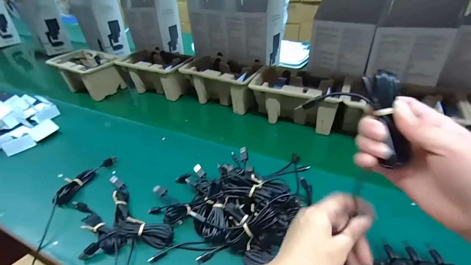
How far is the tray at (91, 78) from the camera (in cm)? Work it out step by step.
Opposite edges: (46, 60), (120, 60)
Actual span ≈ 26.1 cm
Span in the image = 120 − 46 = 74 px
Focal length ≈ 240 px
Depth = focal length × actual span / span in the image = 240 × 26.1 / 74 = 84.6 cm
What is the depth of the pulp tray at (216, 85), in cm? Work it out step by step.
Opposite edges: (178, 70), (251, 90)
Actual span ≈ 23.1 cm
Span in the image = √((251 − 178)² + (90 − 70)²) = 76 px
Depth = focal length × actual span / span in the image = 240 × 23.1 / 76 = 72.9 cm
